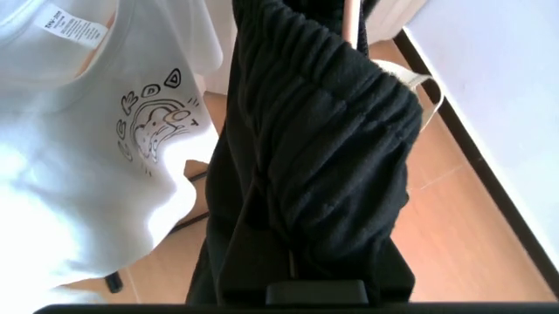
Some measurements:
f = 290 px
1. Does the camera see the spot at pixel (473, 158) at a greater distance than the spot at pixel (76, 87)? Reply YES or NO.
YES
2. Is the spot at pixel (16, 239) set back farther from the camera than the spot at pixel (143, 298)? Reply YES or NO.
NO
3. Say the depth of the spot at pixel (470, 193). [centimetres]
144.3cm
4. I'd like to know the distance between the spot at pixel (539, 97) and the spot at pixel (473, 158). [centimetres]
42.7cm
5. closest to cam between the spot at pixel (155, 23) and the spot at pixel (539, 97)?
The spot at pixel (155, 23)
